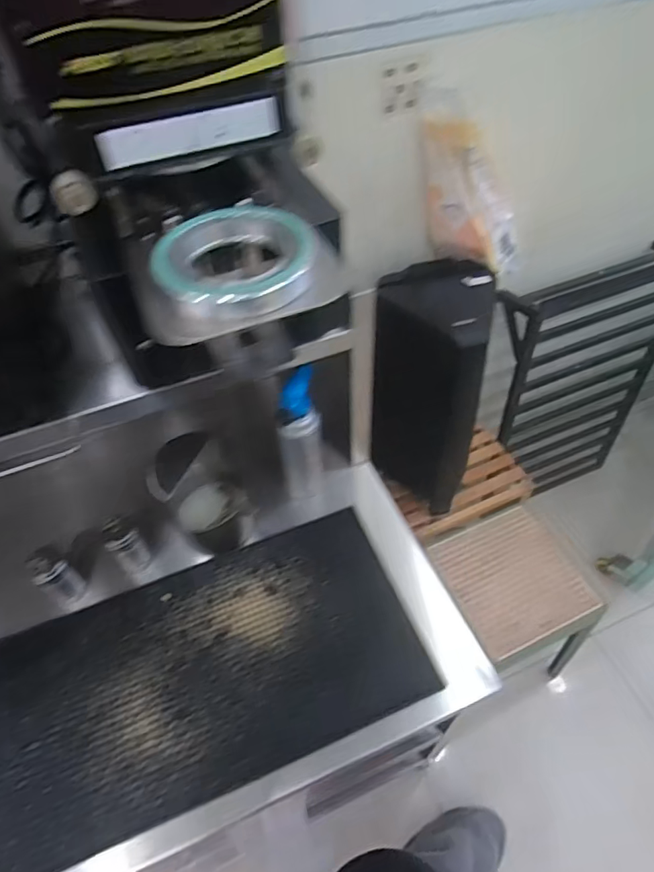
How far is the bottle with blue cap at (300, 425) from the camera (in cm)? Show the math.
Edge pixels: (296, 368), (303, 498)
Physical size ≈ 20.8 cm
Size in pixels = √((303 - 296)² + (498 - 368)²) = 130 px
Focal length ≈ 520 px
Depth = focal length × physical size / size in pixels = 520 × 20.8 / 130 = 83.2 cm
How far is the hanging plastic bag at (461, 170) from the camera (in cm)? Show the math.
Edge pixels: (456, 92), (470, 259)
Physical size ≈ 29.4 cm
Size in pixels = √((470 - 456)² + (259 - 92)²) = 168 px
Depth = focal length × physical size / size in pixels = 520 × 29.4 / 168 = 91.0 cm
